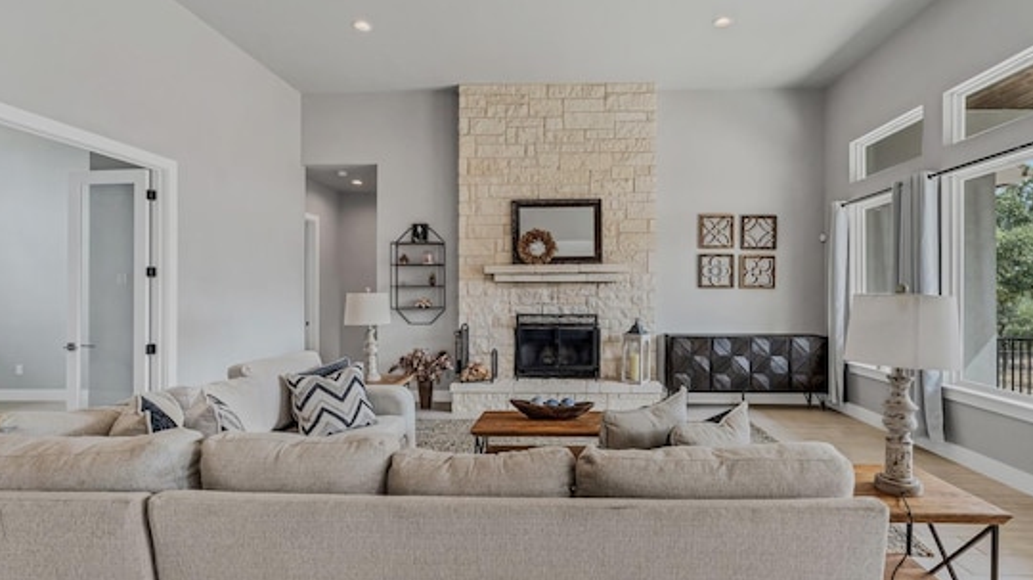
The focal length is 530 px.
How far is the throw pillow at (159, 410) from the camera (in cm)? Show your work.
Endpoints: (138, 412), (183, 412)
Actual span ≈ 17.4 cm
Apparent span = 183 − 138 = 45 px
Distance from the camera = focal length × actual span / apparent span = 530 × 17.4 / 45 = 204.9 cm
